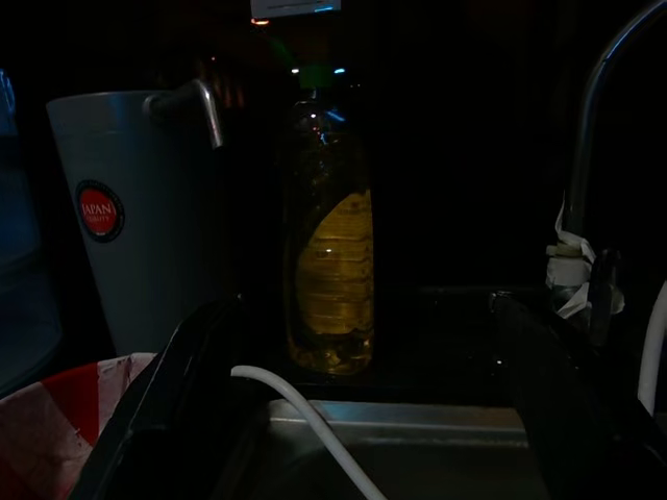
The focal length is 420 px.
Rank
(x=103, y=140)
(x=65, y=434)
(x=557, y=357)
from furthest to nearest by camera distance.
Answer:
(x=103, y=140) > (x=65, y=434) > (x=557, y=357)

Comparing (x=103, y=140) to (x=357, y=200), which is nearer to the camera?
(x=103, y=140)

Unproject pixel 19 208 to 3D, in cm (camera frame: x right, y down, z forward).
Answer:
(-31.4, -2.9, 41.5)

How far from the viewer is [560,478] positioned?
2.97 inches

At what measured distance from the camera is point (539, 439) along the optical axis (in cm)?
8.3

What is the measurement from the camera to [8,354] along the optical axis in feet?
1.295

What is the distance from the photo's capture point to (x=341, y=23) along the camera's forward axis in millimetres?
380

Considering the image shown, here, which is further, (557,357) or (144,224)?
(144,224)

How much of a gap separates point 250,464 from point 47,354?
0.232 m

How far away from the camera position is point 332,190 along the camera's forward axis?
35.9cm

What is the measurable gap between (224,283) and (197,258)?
36 millimetres

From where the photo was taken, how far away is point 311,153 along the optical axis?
0.348 meters

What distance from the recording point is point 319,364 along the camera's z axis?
39.3cm

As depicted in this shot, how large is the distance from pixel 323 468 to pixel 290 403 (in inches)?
2.41

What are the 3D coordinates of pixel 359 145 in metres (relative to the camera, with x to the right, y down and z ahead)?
(0.019, -0.077, 0.349)

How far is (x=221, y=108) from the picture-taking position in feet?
0.736

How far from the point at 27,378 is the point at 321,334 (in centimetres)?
26.2

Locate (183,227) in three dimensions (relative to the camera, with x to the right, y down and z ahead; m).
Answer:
(-0.121, -0.009, 0.334)

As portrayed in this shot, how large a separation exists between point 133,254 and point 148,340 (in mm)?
75

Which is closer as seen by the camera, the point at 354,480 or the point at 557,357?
the point at 557,357

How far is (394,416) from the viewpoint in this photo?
35.1 centimetres

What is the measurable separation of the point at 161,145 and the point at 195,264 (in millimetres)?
97

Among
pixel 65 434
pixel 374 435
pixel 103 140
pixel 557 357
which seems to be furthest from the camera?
pixel 374 435
